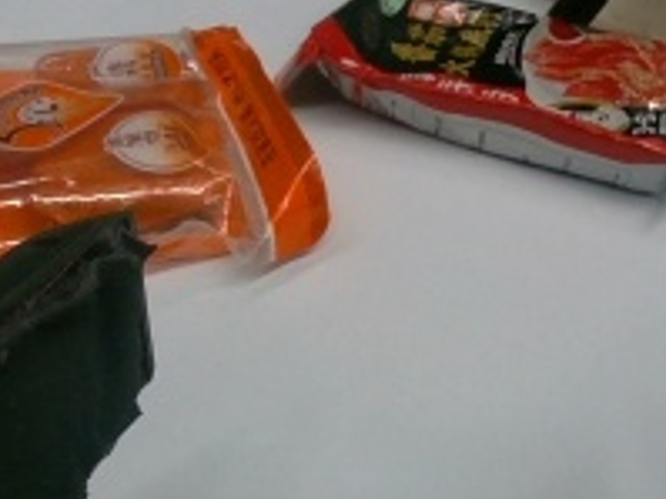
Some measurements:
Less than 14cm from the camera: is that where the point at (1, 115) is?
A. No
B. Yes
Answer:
A
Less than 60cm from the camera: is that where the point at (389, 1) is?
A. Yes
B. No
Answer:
A
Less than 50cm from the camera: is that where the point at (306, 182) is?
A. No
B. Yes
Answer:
B
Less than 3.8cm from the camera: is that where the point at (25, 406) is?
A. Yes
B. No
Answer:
B
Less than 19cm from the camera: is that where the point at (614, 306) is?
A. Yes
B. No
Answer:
B
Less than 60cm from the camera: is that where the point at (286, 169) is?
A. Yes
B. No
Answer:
A
